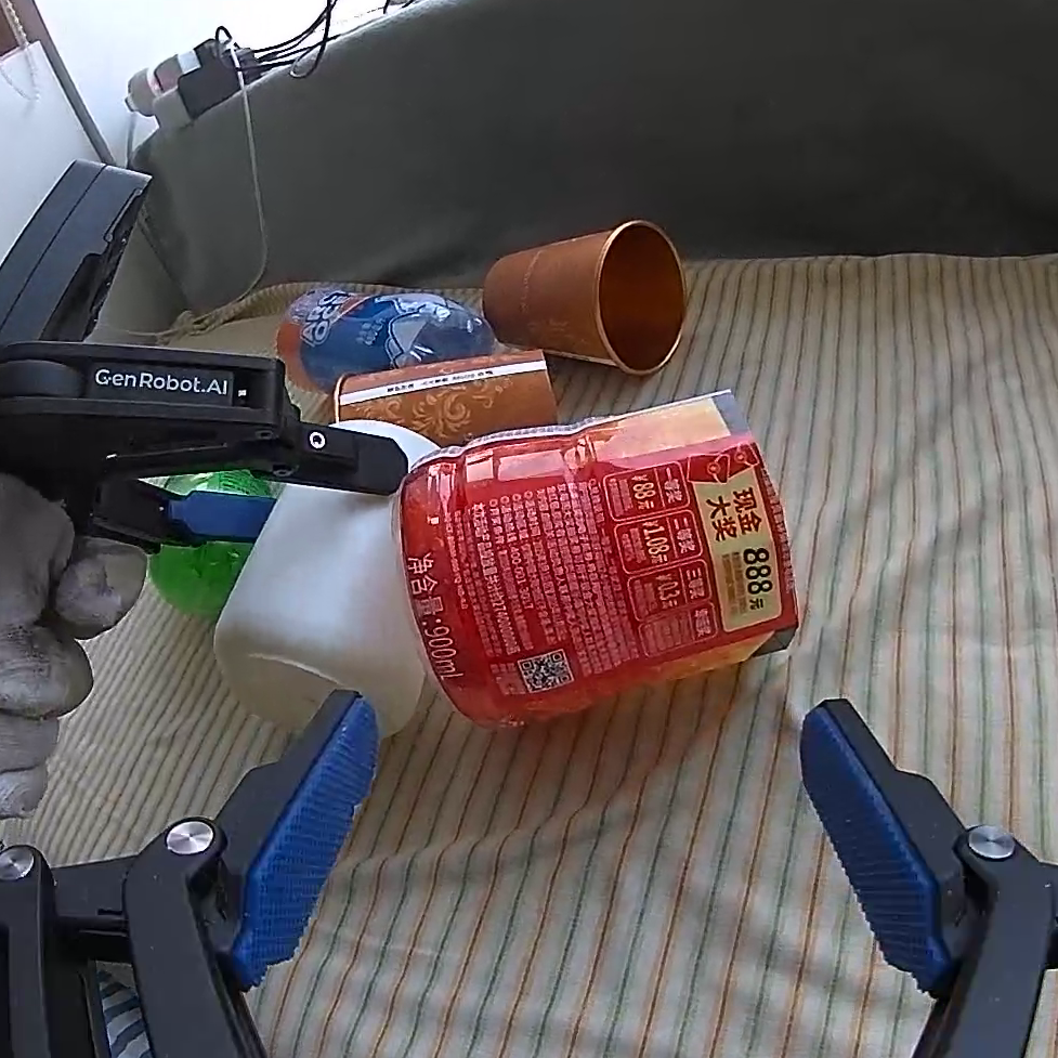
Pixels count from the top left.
If y increases upward from the bottom of the image, is the y of the red bottle at (x=602, y=572) minus the y of the cup negative or positive?

negative

Suppose someone stood far beyond both objects, looking straight back toward the camera. Which would be farther from them, the cup or the red bottle at (x=602, y=572)?

the red bottle

